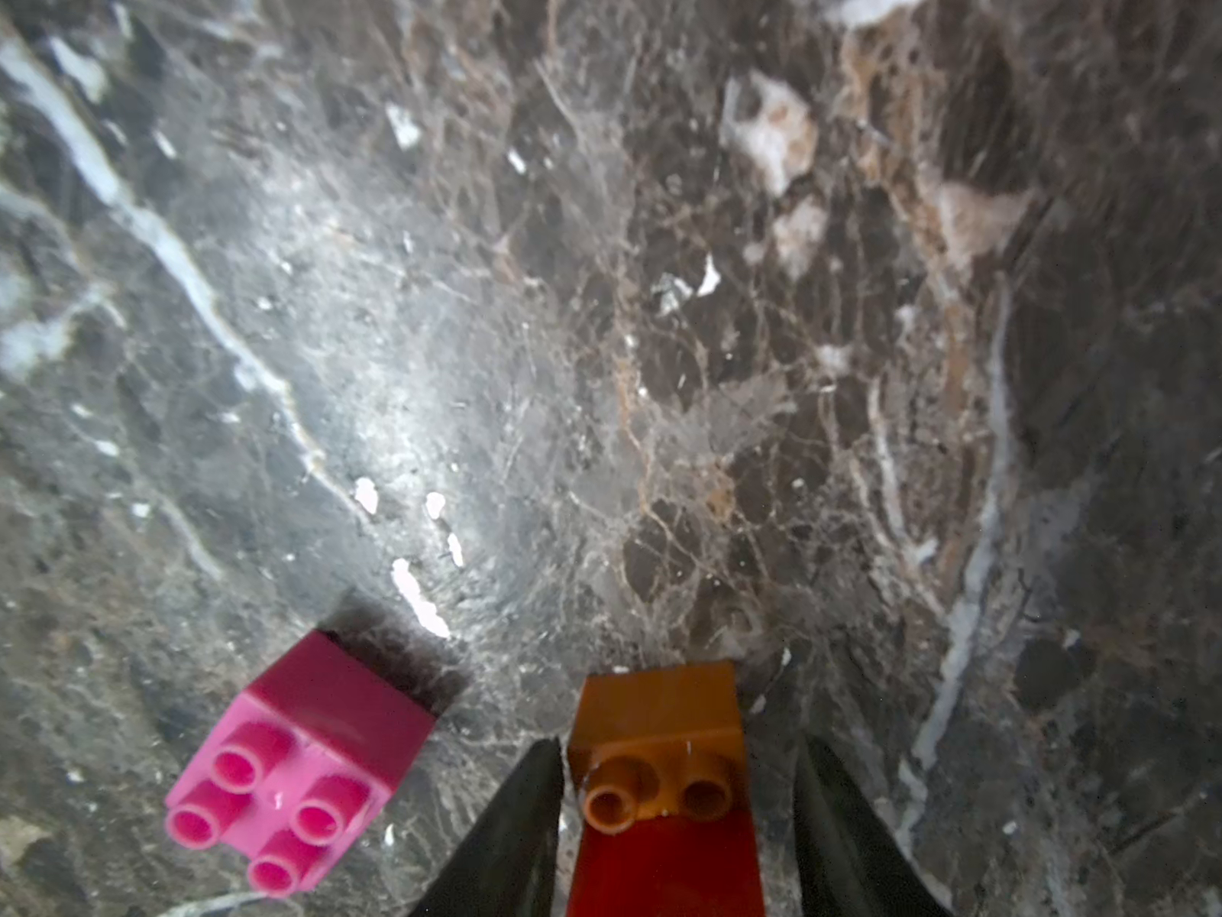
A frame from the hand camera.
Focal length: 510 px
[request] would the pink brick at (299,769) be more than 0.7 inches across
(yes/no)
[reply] yes
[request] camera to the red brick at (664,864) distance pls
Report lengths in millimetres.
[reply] approx. 86 millimetres
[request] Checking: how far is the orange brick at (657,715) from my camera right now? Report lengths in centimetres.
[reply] approx. 9.5 centimetres
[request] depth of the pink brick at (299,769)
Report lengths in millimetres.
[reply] approx. 93 millimetres
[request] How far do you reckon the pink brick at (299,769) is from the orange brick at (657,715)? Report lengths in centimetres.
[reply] approx. 6.6 centimetres
